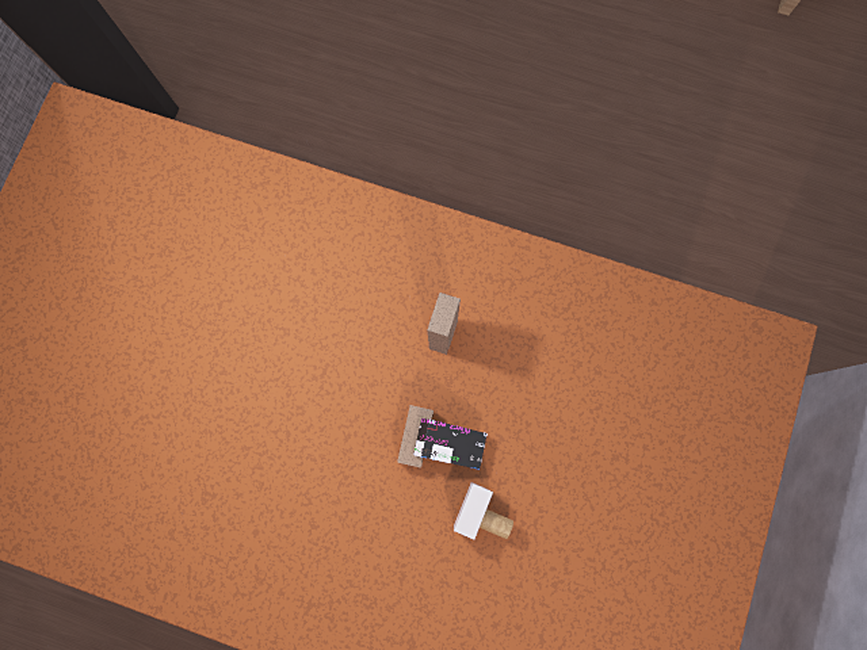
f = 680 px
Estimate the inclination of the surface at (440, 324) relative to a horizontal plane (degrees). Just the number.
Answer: 1
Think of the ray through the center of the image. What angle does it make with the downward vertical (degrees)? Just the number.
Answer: 11
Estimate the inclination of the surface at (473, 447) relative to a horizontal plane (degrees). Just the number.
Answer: 26
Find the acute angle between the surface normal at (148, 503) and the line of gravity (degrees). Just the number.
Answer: 0
